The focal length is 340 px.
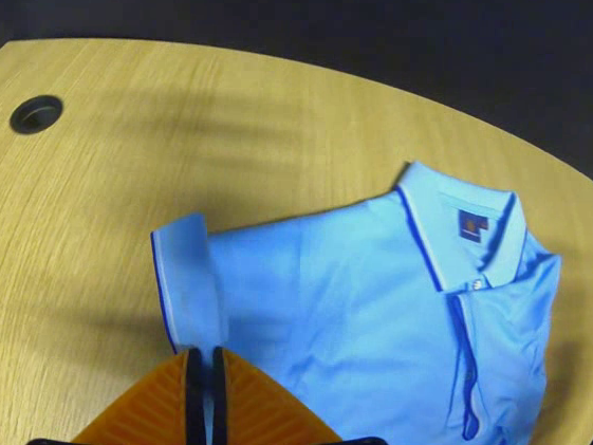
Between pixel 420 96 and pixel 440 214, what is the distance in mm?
171

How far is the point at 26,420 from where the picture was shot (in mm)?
129

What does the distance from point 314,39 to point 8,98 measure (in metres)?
0.328

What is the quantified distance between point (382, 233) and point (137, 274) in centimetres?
18.3

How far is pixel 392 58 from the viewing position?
1.037 feet

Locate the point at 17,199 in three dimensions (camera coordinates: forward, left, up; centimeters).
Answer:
(19.5, 21.2, 2.1)

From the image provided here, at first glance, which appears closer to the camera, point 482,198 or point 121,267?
point 121,267

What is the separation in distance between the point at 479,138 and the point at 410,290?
0.244 meters

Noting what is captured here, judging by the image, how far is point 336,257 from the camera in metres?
0.242

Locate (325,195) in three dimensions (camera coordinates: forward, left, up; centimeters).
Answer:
(26.6, -2.3, 2.4)

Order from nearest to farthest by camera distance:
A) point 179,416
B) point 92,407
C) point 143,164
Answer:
point 179,416
point 92,407
point 143,164

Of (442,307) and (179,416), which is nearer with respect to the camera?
(179,416)

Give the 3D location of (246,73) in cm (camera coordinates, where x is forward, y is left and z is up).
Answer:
(30.4, 4.2, 16.8)

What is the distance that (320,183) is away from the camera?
0.270 meters

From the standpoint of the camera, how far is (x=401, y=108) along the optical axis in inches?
13.27

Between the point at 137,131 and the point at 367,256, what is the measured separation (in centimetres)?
21.7

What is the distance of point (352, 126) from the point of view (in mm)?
306

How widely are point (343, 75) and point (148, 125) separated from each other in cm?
21.4

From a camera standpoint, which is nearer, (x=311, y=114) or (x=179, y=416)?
(x=179, y=416)

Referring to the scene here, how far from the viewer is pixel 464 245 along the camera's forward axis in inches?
11.02

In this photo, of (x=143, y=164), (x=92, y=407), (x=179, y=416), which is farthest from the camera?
(x=143, y=164)

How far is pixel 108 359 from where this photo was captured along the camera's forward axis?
16.9 centimetres

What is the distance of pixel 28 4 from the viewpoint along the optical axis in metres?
0.210
